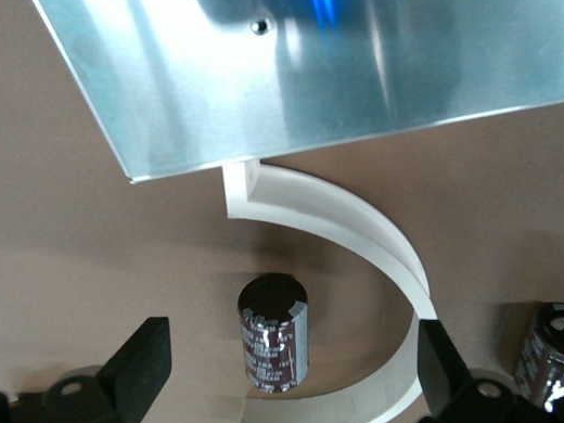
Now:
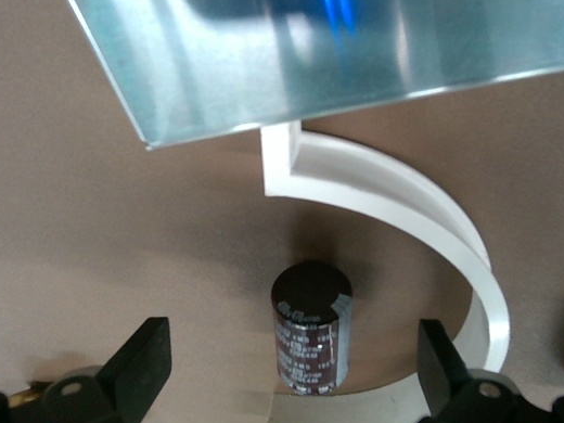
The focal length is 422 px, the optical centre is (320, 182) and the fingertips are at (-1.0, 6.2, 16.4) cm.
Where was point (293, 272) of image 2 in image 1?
[257, 284]
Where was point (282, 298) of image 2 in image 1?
[247, 305]
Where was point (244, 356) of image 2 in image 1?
[218, 361]
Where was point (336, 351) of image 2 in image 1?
[294, 351]
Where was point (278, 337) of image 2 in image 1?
[244, 341]
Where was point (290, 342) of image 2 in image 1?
[254, 343]
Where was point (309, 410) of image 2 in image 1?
[278, 411]
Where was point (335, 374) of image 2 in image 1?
[295, 373]
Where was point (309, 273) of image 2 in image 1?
[270, 284]
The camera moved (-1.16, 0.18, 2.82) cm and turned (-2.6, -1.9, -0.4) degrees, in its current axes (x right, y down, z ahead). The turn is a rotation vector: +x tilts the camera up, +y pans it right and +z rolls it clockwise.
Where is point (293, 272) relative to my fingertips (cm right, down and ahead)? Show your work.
Match in image 1: (257, 284)
Lens distortion: small
With the camera's turn undone = (257, 284) rotated by (2.6, 1.9, 0.4) degrees = (271, 263)
Shift in x = 271 - 293 = -22 px
Pixels from centre = 271 - 320 = -49 px
Depth = (focal length × move right - pixels from centre × move ahead) / shift = (422 × (-1.16) - (-49) × 2.82) / (-22) = (-489.52 - (-138.18)) / (-22) = -351.34 / (-22) = 16.0 cm
Right of the camera = (x - centre x) × depth / focal length = (293 - 320) × 16.0 / 422 = -1.0 cm
Down from the camera = (y - centre y) × depth / focal length = (272 - 182) × 16.0 / 422 = 3.4 cm
From the fingertips = (right, down, depth) - fingertips = (-1.0, 3.4, 16.0) - (-1.0, 6.2, 16.4) = (0.0, -2.8, -0.4) cm
Between the fingers? no
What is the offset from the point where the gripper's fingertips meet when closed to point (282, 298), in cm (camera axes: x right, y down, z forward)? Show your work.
Match in image 1: (247, 305)
Lens distortion: small
With the camera's turn undone = (247, 305) rotated by (2.6, 1.9, 0.4) degrees = (261, 283)
Shift in x = 261 - 282 = -21 px
Pixels from centre = 261 - 320 = -59 px
Depth = (focal length × move right - pixels from centre × move ahead) / shift = (422 × (-1.16) - (-59) × 2.82) / (-21) = (-489.52 - (-166.38)) / (-21) = -323.14 / (-21) = 15.4 cm
Right of the camera = (x - centre x) × depth / focal length = (282 - 320) × 15.4 / 422 = -1.4 cm
Down from the camera = (y - centre y) × depth / focal length = (298 - 182) × 15.4 / 422 = 4.2 cm
From the fingertips = (right, down, depth) - fingertips = (-1.4, 4.2, 15.4) - (-1.0, 6.2, 16.4) = (-0.4, -2.0, -1.0) cm
Between the fingers? no
